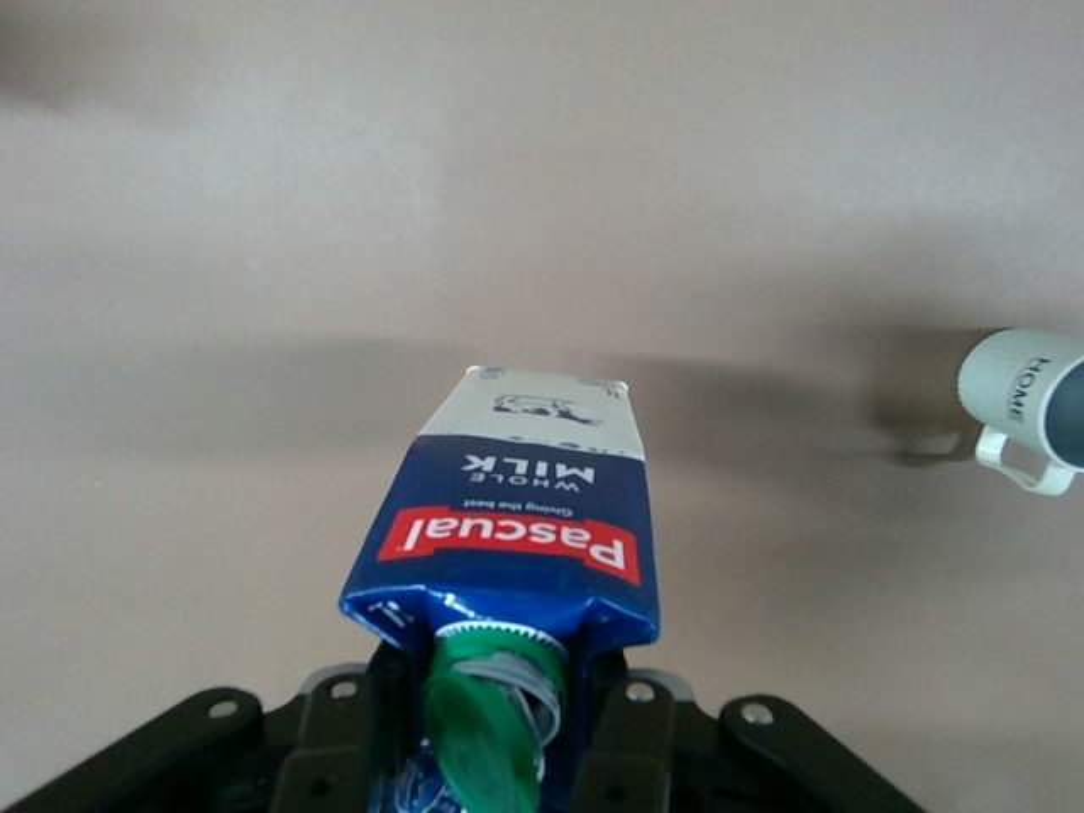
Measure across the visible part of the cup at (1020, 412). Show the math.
Real span ≈ 11.1 cm
Endpoints: (1020, 329), (1020, 486)
Span in the image = 486 − 329 = 157 px
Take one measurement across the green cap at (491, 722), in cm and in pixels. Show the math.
Real span ≈ 2.1 cm
Endpoints: (424, 708), (532, 731)
Span in the image = √((532 − 424)² + (731 − 708)²) = 110 px
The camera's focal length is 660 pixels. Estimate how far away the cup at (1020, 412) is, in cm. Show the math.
Distance from the camera = focal length × real span ÷ span in the image = 660 × 11.1 ÷ 157 = 46.7 cm
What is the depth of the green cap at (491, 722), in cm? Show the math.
Distance from the camera = focal length × real span ÷ span in the image = 660 × 2.1 ÷ 110 = 12.6 cm
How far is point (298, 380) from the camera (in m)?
0.521
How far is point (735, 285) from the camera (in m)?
0.489
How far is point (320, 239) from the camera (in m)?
0.489
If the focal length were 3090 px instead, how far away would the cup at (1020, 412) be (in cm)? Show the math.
Distance from the camera = focal length × real span ÷ span in the image = 3090 × 11.1 ÷ 157 = 218.5 cm
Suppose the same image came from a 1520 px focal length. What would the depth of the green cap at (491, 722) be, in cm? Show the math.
Distance from the camera = focal length × real span ÷ span in the image = 1520 × 2.1 ÷ 110 = 29.0 cm
